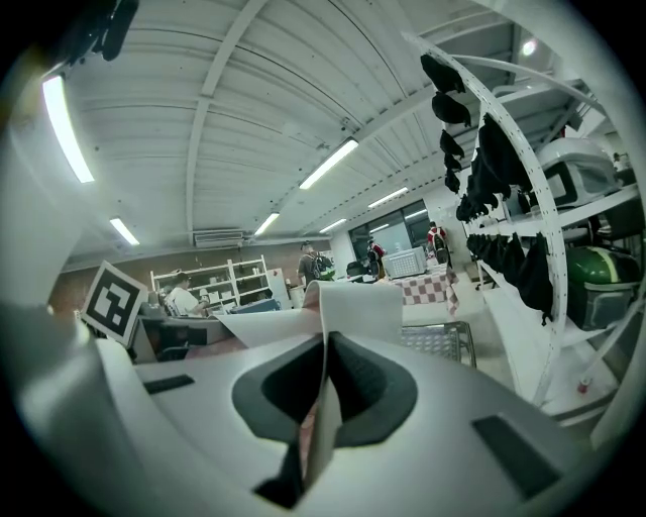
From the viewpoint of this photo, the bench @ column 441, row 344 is 0.48 m away.
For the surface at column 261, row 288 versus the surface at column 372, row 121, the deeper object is the surface at column 261, row 288.
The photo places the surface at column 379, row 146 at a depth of 2.36 m.
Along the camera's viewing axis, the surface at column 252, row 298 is 4.04 m out.
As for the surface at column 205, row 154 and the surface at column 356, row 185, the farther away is the surface at column 356, row 185.
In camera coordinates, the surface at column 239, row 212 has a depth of 3.24 m.
